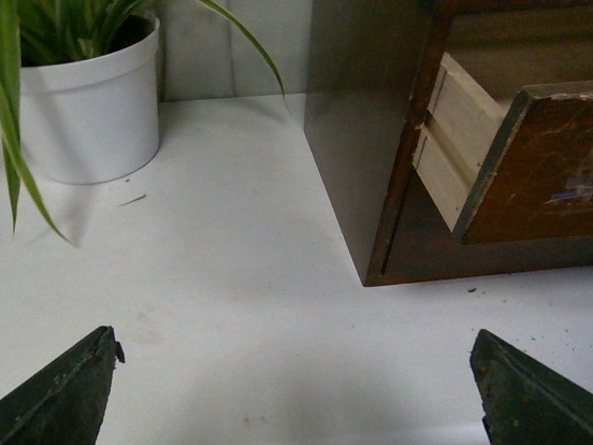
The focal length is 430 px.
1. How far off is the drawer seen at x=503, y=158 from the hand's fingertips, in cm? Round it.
The fingertips are 12 centimeters from the drawer seen at x=503, y=158.
